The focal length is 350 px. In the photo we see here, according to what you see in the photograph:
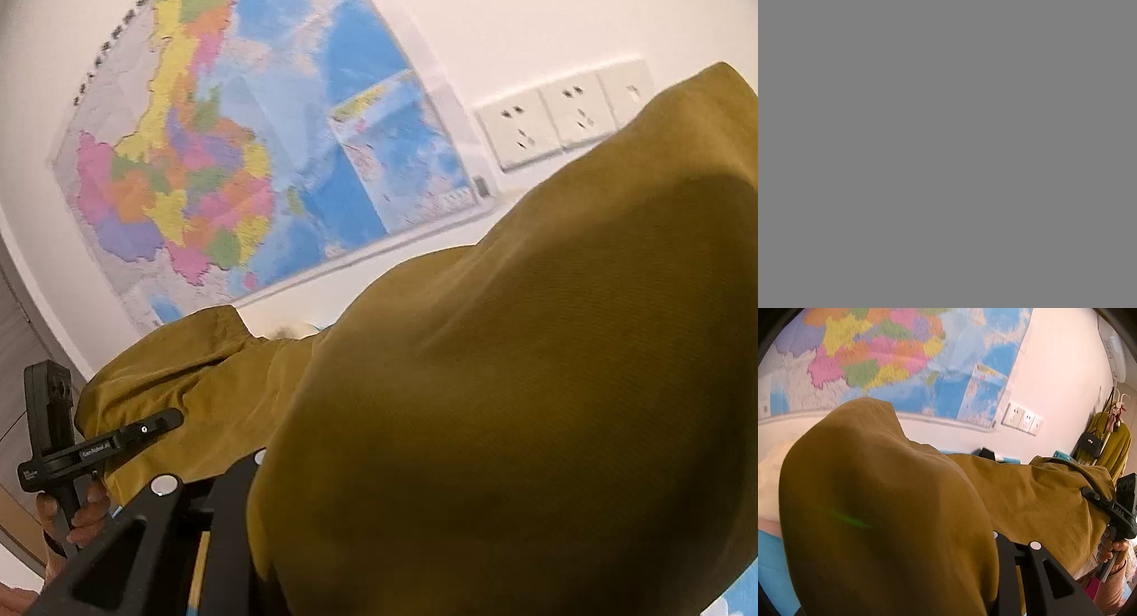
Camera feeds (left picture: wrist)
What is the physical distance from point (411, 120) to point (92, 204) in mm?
729

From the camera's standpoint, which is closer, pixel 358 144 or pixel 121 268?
pixel 358 144

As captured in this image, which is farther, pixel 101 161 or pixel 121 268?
pixel 121 268

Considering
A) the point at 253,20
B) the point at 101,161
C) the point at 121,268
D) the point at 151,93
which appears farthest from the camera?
the point at 121,268

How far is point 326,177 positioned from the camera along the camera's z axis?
1.438 ft

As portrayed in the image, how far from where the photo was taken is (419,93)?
1.142 ft

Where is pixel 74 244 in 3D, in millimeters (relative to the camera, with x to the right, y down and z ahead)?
(-848, -181, 681)

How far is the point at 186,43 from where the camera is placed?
34.7 cm

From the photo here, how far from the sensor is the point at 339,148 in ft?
1.349

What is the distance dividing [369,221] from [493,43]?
0.287 meters

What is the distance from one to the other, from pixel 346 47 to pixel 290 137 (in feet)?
0.478

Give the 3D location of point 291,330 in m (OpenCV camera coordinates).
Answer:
(-0.152, 0.040, 0.595)

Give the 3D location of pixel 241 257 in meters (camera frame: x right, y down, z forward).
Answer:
(-0.230, -0.086, 0.550)

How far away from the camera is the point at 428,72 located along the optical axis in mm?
331

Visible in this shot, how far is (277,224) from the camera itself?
1.630ft

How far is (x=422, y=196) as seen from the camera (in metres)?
0.421

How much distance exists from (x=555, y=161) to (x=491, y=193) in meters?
0.093

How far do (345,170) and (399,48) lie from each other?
17.7 centimetres

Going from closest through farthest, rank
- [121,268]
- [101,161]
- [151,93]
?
1. [151,93]
2. [101,161]
3. [121,268]

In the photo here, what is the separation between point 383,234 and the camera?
1.533 feet

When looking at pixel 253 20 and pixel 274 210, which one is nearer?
pixel 253 20

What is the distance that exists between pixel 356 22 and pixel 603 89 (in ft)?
0.977

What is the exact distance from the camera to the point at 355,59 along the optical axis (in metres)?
0.338
